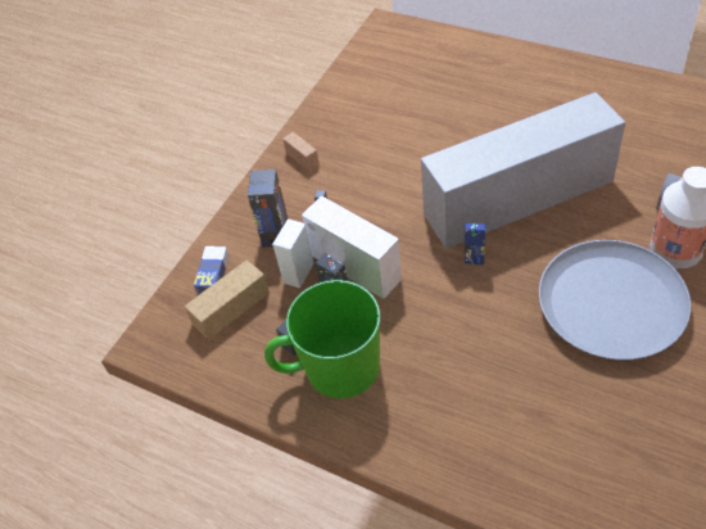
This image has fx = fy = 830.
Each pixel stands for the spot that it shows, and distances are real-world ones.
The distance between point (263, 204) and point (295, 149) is 15.2 centimeters.
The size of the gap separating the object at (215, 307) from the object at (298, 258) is 2.0 centimeters.
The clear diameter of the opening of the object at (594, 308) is 15.6 centimeters.
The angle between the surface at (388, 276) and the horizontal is 90 deg.
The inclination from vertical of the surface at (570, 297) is 90 deg.
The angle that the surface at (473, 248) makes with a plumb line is 0 deg.
